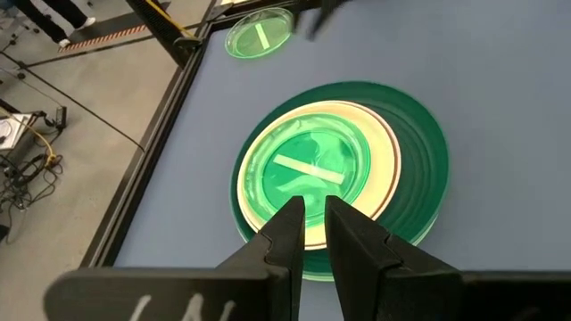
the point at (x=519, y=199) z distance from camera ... 29.8 cm
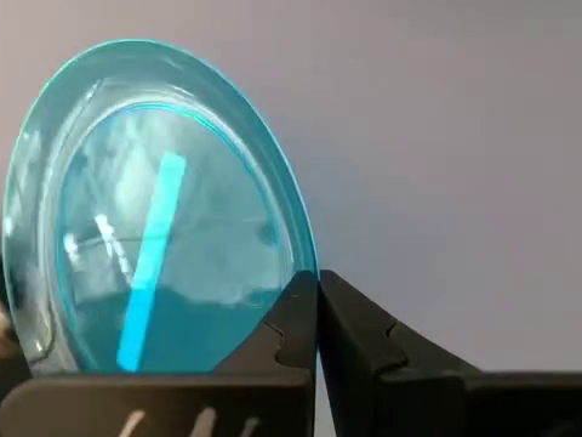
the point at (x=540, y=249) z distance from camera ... 15.7 cm
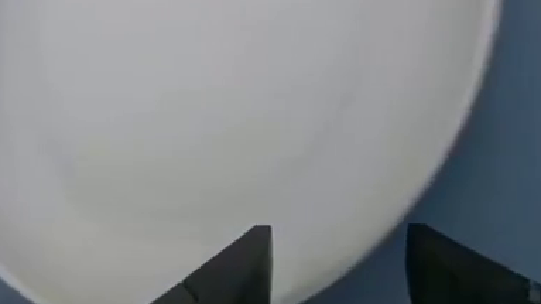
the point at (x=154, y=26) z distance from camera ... 16.1 cm
